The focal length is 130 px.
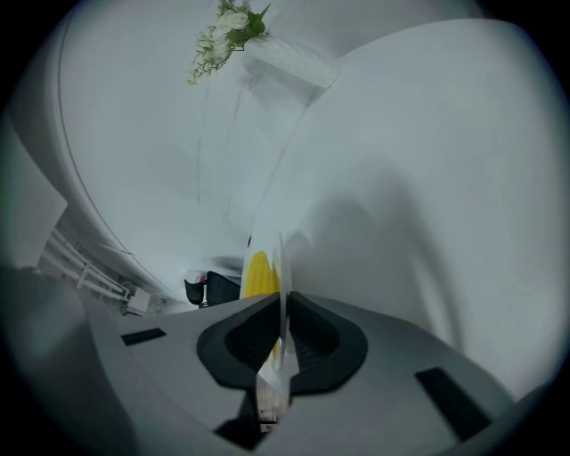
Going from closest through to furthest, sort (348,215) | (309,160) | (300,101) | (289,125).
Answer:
(348,215) < (309,160) < (300,101) < (289,125)

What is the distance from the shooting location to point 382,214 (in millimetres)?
89

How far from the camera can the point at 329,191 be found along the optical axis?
15.7 centimetres

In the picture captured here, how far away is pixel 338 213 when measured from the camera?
13.4cm

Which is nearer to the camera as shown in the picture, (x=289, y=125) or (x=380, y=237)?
(x=380, y=237)

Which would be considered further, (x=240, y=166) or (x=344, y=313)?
(x=240, y=166)

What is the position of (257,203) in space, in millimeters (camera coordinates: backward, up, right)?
(-662, 118, -143)

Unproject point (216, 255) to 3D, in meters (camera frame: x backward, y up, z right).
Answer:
(-1.072, -0.242, -0.597)

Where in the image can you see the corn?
(257, 272)

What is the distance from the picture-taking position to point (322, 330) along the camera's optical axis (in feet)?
0.224

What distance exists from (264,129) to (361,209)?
460 mm

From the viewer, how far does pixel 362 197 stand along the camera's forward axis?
0.108m

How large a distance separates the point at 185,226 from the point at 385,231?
40.23 inches

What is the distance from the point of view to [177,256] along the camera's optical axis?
1.092 m

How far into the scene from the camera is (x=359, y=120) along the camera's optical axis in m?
0.121

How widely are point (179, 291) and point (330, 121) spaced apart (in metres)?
3.476

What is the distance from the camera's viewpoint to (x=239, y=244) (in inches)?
37.12
